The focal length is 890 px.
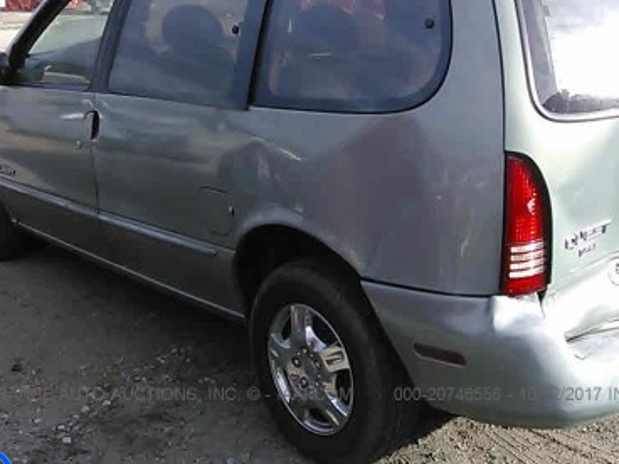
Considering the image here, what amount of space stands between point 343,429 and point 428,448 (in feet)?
1.37

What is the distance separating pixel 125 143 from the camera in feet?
12.6

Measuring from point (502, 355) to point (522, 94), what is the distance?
74 centimetres

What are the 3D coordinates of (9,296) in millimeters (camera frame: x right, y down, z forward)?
(-1604, 344, 4932)

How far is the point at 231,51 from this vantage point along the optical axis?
3342 millimetres

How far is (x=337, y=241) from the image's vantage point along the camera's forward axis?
282cm

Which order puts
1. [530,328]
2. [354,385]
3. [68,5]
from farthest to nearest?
[68,5] → [354,385] → [530,328]

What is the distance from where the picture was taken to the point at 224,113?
10.8ft

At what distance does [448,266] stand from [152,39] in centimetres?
188

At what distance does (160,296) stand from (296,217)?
6.69 ft

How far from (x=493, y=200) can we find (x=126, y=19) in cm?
219

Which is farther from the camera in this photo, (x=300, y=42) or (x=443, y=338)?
(x=300, y=42)

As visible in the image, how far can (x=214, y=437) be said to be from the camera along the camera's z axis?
3423mm

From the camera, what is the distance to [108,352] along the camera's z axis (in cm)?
421

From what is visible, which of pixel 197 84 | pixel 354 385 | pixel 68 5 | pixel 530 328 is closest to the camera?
pixel 530 328

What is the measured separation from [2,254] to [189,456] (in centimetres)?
261

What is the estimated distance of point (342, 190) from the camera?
278cm

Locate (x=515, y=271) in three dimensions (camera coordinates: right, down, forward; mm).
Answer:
(586, 113, 2491)

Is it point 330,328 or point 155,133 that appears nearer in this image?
point 330,328

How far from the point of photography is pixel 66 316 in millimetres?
4634

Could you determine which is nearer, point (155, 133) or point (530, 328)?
point (530, 328)

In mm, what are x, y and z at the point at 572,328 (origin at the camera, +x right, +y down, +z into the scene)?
(775, 286, 2575)

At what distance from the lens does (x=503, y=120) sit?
2.44 metres
